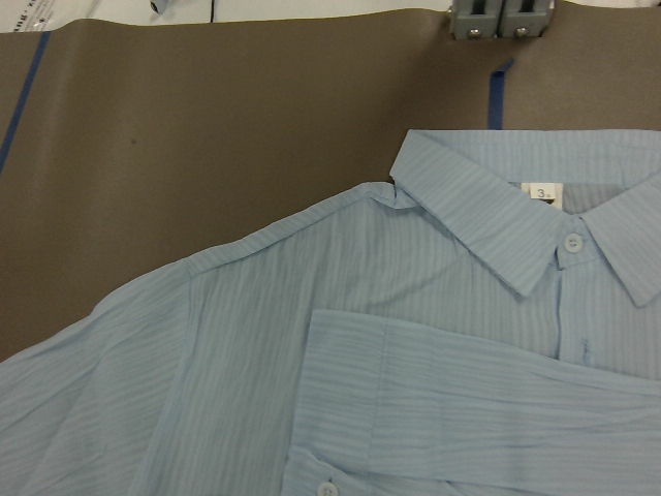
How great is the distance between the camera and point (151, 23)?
22.16 inches

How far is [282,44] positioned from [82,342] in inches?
10.79

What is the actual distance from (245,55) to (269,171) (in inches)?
4.40

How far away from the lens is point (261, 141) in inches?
14.35

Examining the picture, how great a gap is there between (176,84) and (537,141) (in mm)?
286

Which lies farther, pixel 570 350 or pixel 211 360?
pixel 211 360

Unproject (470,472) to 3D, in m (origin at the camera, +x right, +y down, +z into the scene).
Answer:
(0.078, 0.127, 0.268)

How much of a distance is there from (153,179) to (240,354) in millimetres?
157

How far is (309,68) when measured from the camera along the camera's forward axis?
1.242ft

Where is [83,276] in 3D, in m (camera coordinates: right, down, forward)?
(-0.184, 0.022, 0.353)

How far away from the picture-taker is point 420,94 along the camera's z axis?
353mm

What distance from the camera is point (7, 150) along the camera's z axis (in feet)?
1.327

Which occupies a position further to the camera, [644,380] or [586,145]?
[586,145]

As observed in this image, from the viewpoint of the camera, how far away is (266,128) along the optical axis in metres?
0.368

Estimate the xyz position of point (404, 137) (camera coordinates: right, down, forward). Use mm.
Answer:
(52, -78, 345)

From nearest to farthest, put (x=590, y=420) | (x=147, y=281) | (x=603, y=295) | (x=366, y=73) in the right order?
(x=590, y=420)
(x=603, y=295)
(x=147, y=281)
(x=366, y=73)

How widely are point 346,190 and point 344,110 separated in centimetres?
6.7

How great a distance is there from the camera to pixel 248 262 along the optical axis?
33.3 centimetres

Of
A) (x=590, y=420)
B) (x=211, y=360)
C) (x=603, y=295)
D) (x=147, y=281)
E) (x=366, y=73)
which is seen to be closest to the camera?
(x=590, y=420)

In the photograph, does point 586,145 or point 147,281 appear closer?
point 586,145

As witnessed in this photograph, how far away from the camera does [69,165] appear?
388 millimetres

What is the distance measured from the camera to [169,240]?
35.1 centimetres

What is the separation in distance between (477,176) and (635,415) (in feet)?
0.549
